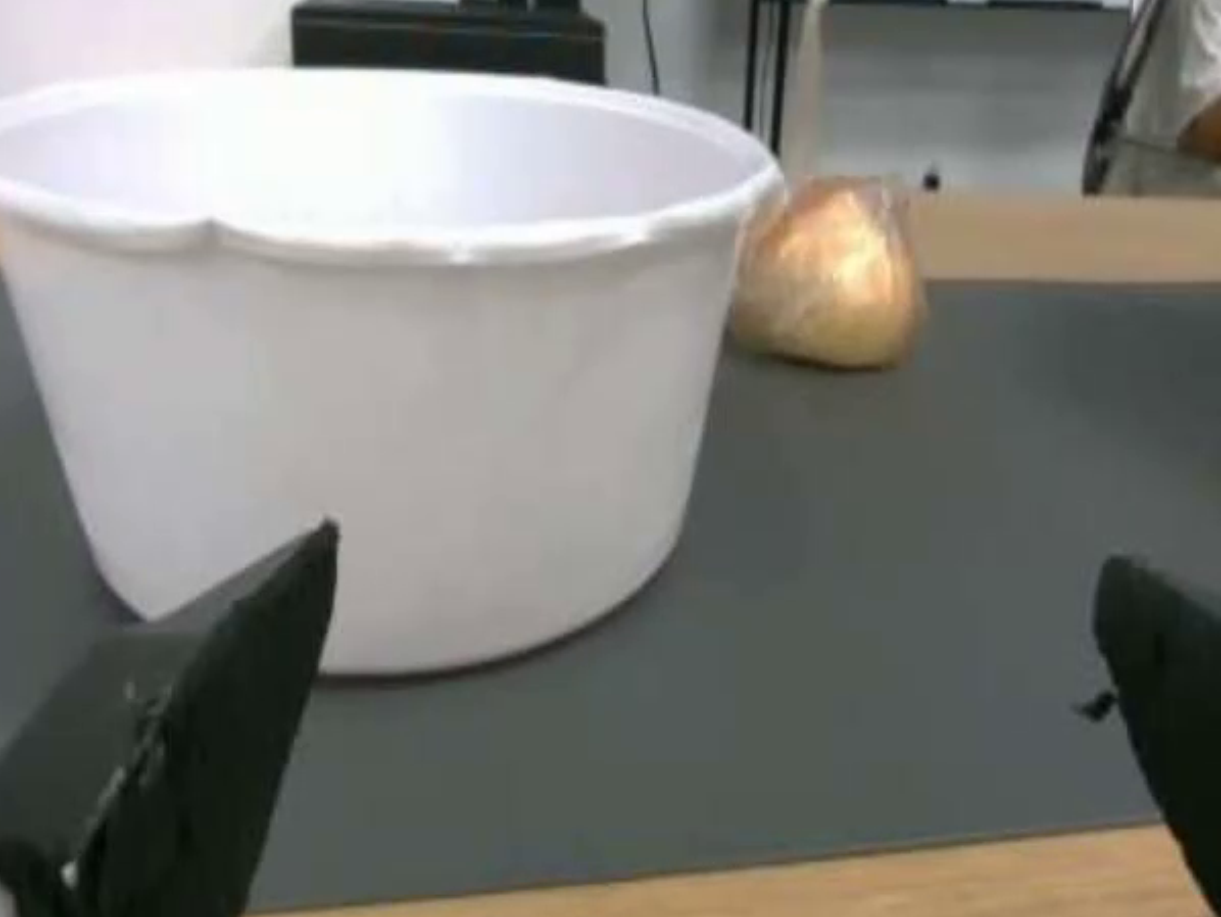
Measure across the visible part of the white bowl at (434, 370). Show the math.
True size ≈ 17.5 cm
Opposite edges: (33, 370), (713, 370)
Size in pixels = 713 - 33 = 680 px
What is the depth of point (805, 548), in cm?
33.1
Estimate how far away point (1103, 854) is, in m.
0.235
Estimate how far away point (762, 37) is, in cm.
282.5
